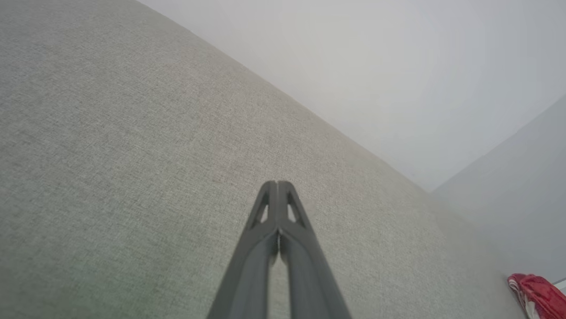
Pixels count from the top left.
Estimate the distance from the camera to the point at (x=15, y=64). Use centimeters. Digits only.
19.3
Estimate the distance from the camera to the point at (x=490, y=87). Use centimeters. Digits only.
62.2
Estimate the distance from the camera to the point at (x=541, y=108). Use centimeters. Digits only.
64.2
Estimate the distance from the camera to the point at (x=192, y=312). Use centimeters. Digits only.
16.5
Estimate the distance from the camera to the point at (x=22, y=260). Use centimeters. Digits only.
13.2
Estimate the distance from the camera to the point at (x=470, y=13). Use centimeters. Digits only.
52.4
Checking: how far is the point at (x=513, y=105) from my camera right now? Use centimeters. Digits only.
64.4
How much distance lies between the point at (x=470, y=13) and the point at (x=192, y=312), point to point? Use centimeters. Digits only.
71.7
